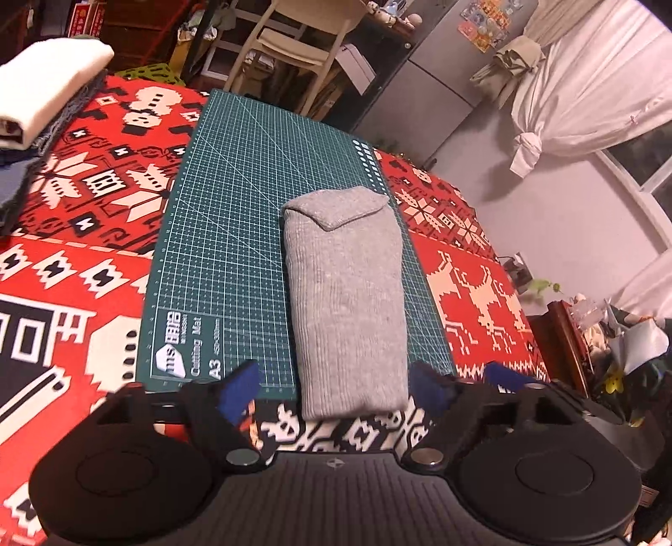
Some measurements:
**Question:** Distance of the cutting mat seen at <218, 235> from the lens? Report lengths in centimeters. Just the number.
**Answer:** 25.5

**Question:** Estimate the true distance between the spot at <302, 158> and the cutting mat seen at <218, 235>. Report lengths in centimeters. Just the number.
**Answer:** 19.6

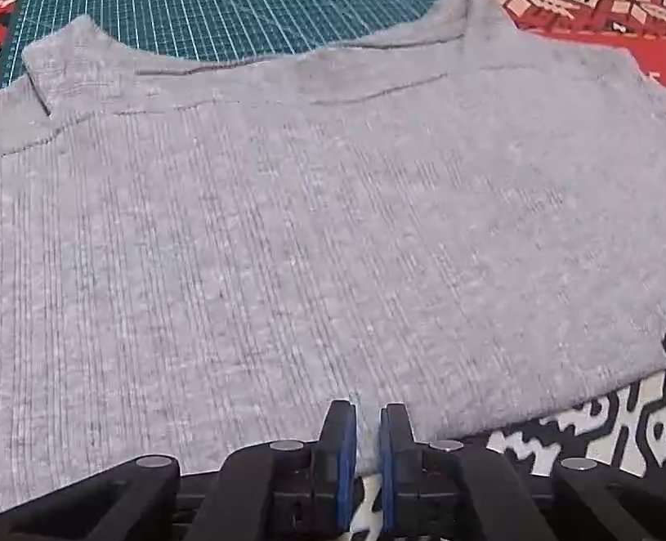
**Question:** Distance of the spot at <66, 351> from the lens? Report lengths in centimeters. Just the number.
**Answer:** 17.2

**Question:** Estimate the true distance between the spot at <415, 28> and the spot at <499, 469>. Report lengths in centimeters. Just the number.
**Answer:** 27.1

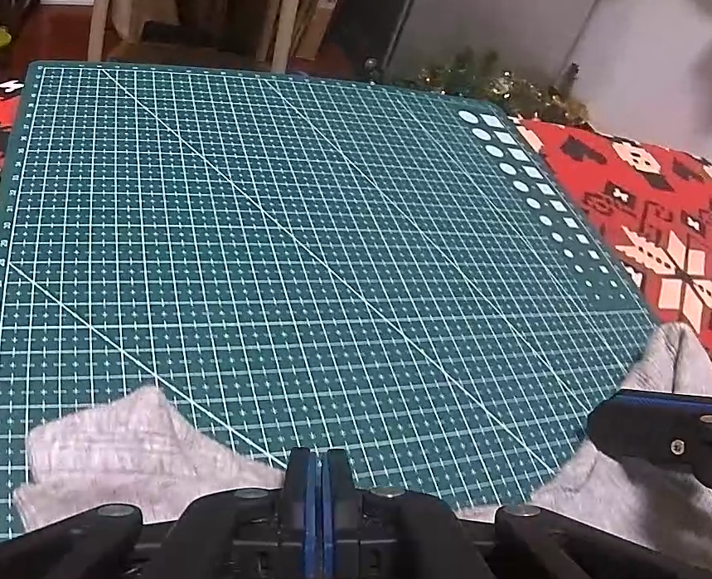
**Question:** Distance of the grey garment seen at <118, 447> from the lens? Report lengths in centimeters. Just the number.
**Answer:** 13.9

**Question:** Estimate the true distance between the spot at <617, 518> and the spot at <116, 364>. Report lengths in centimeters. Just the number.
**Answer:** 17.1

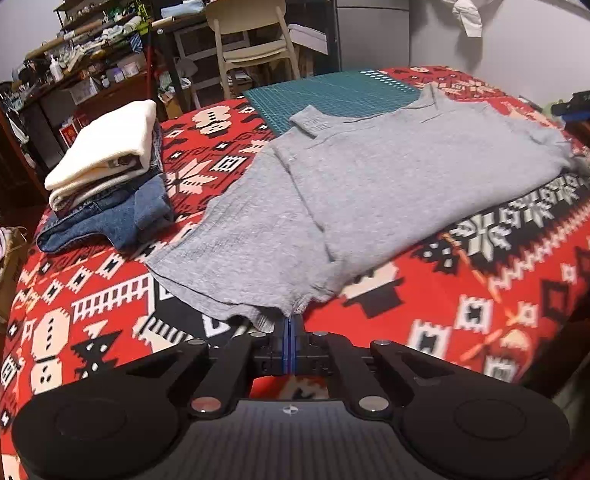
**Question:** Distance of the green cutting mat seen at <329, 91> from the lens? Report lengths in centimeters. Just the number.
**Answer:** 45.4

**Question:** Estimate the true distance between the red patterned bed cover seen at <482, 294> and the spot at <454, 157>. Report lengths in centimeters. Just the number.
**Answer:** 17.2

